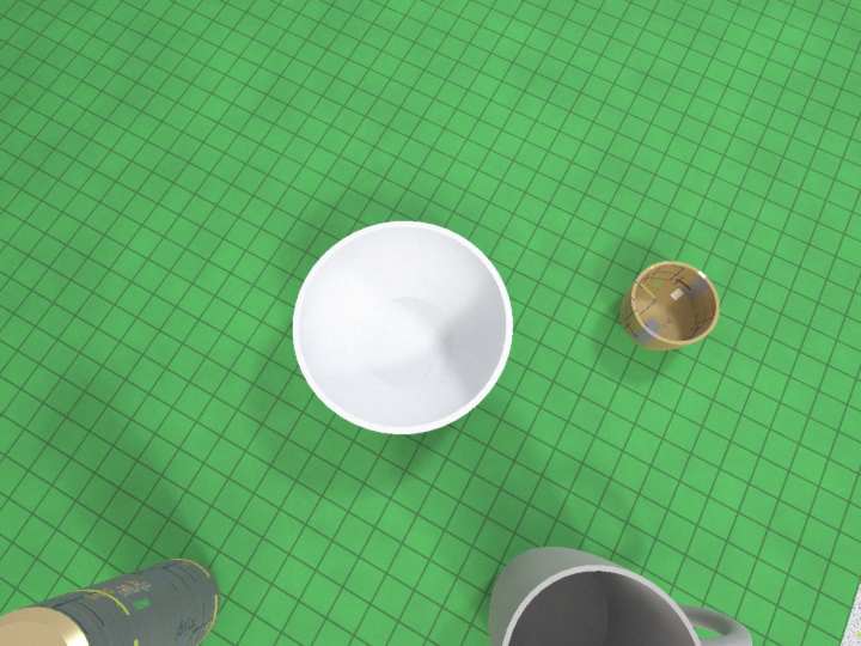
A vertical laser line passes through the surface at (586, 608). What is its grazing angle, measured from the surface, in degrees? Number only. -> 90
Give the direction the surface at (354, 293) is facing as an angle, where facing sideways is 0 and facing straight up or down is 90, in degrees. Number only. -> 47
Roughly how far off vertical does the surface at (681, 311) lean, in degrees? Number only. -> 90
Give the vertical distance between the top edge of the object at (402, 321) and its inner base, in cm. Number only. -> 5.1
